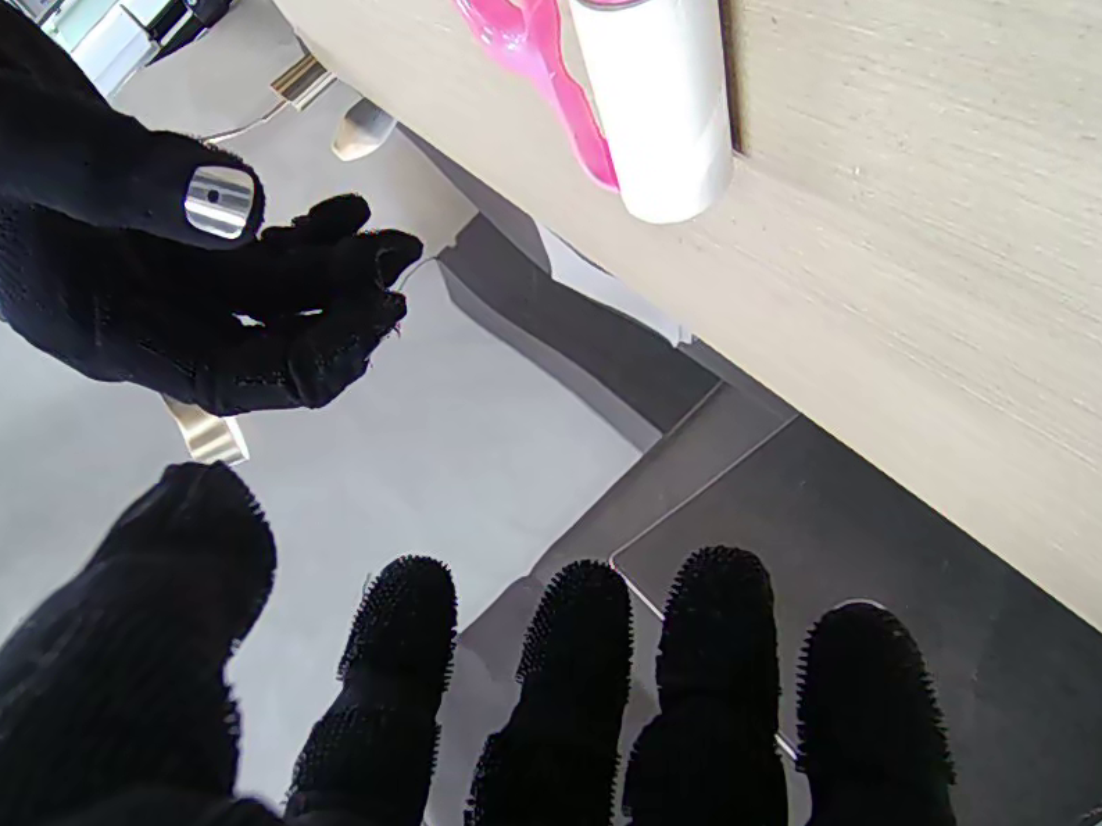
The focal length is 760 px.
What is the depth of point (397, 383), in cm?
74.5
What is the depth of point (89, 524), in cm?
82.3
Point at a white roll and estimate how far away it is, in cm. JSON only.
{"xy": [647, 38], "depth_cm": 23.0}
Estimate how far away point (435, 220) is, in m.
0.807
